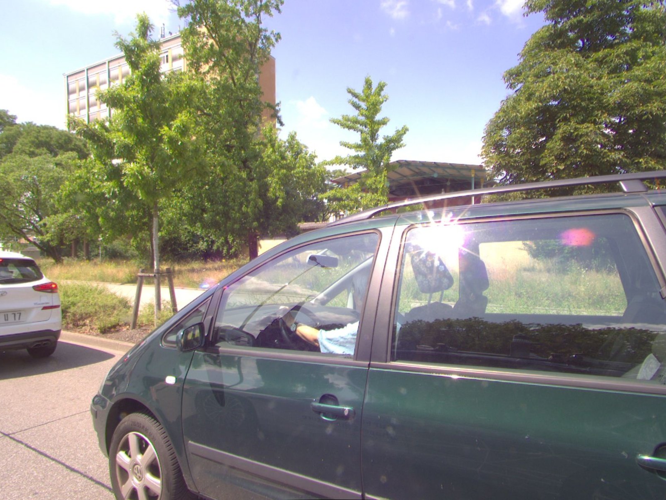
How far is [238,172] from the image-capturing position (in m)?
8.97

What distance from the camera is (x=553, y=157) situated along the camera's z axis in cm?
1279

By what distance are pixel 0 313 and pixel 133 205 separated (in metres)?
2.98

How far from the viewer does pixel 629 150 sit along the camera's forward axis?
12.5 meters

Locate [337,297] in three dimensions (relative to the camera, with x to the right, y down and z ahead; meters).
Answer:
(0.04, 0.40, 3.54)

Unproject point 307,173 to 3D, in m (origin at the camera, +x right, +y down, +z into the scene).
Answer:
(-1.08, -3.13, 17.63)

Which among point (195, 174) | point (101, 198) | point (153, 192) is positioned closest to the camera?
point (153, 192)

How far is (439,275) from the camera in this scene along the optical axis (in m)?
1.69

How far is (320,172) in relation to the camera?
58.1 ft

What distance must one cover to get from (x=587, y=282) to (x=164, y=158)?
741cm

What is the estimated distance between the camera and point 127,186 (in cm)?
762

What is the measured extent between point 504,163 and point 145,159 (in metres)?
11.0

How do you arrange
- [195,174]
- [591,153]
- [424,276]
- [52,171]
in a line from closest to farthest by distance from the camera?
1. [424,276]
2. [195,174]
3. [591,153]
4. [52,171]

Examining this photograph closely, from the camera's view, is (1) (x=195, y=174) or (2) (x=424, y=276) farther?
(1) (x=195, y=174)

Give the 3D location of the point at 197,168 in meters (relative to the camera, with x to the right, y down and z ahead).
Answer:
(-2.80, -1.61, 8.49)

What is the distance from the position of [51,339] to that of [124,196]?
108 inches

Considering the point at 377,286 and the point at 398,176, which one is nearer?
the point at 377,286

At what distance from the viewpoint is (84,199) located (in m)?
17.8

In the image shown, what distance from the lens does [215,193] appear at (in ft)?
62.9

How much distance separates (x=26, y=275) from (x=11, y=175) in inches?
1039

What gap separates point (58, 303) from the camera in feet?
20.2

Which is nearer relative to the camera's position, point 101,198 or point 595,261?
point 595,261

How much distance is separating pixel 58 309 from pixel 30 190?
30.4 m
